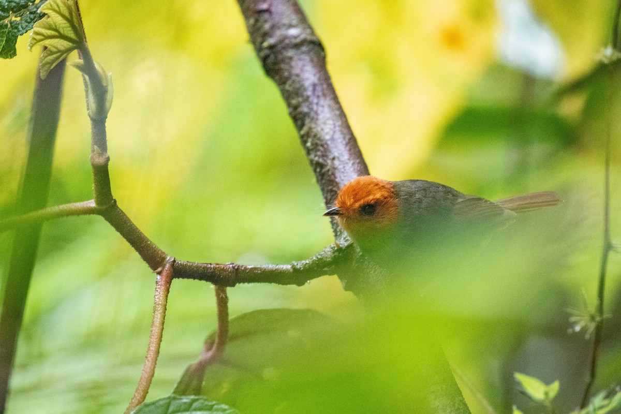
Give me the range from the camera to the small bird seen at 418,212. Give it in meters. 0.303 meters, roughly.
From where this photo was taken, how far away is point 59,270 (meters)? That's 0.280 meters.
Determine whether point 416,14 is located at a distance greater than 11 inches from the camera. Yes
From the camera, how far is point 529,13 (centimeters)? Point 529,13 sits about 37.6 centimeters away.
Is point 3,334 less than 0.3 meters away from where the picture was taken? Yes
